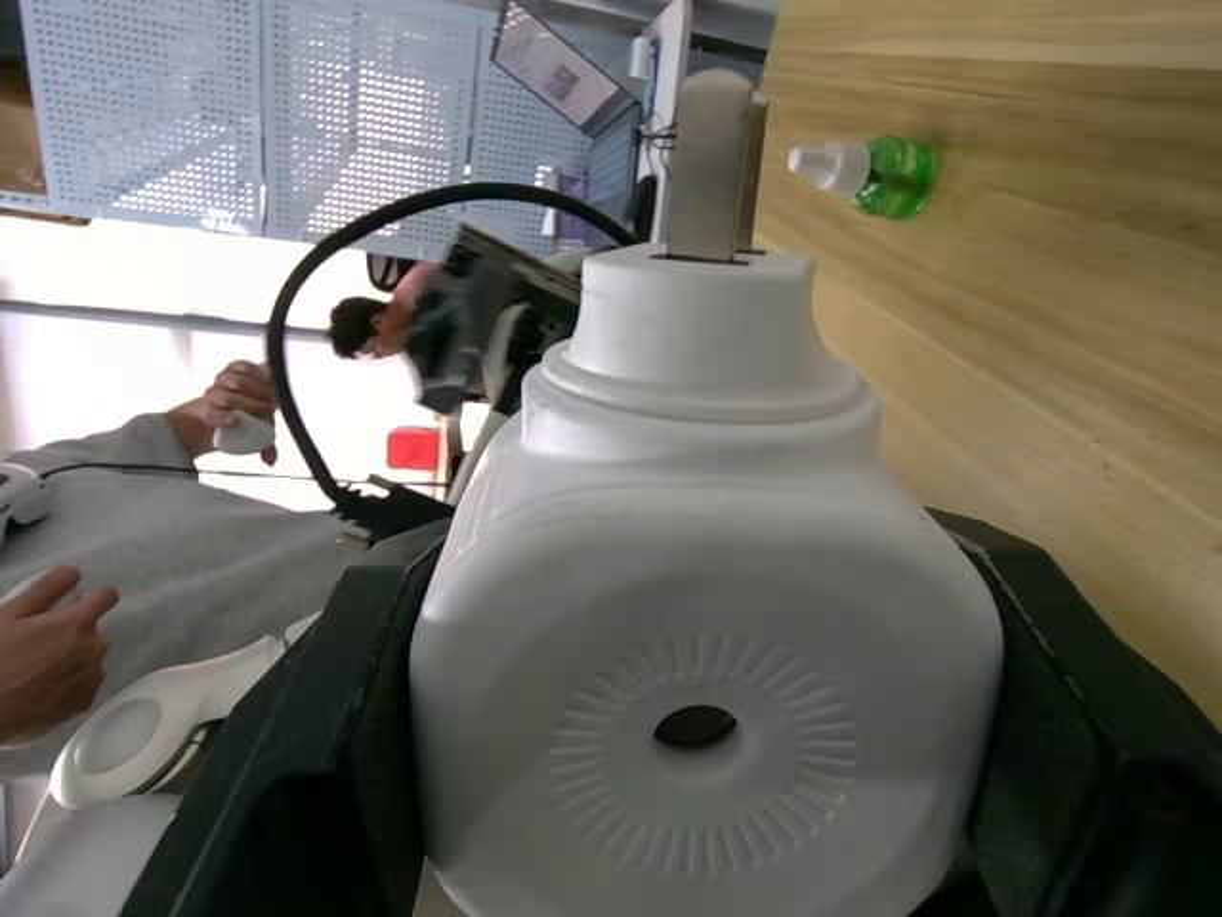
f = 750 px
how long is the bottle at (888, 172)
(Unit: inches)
About 2.8in
